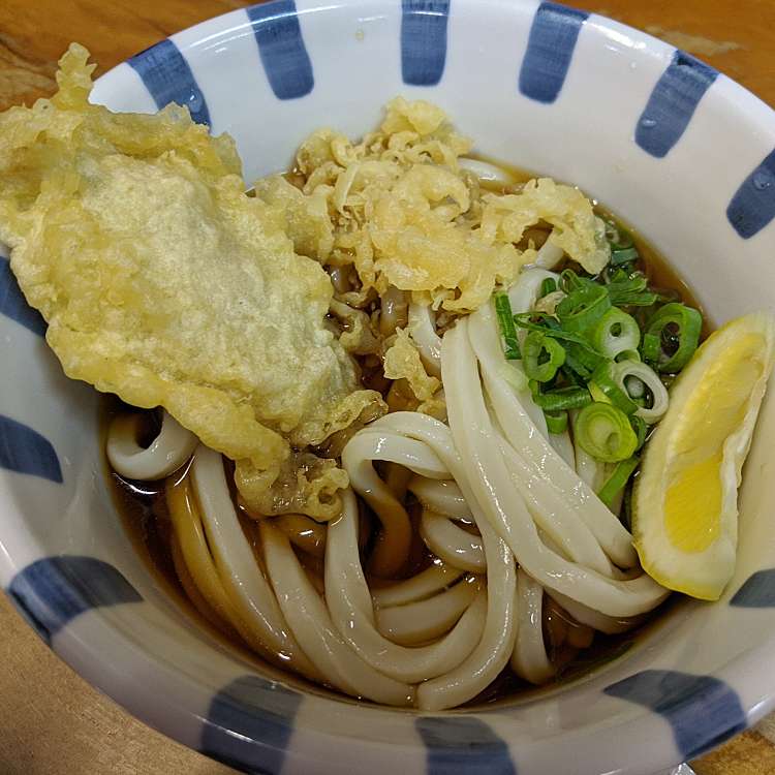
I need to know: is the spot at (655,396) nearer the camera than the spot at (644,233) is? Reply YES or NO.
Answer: YES
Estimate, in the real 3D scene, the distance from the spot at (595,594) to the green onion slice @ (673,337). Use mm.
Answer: ~74 mm
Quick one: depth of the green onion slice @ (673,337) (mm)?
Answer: ~283 mm
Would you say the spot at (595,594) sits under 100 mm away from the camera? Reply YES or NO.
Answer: NO
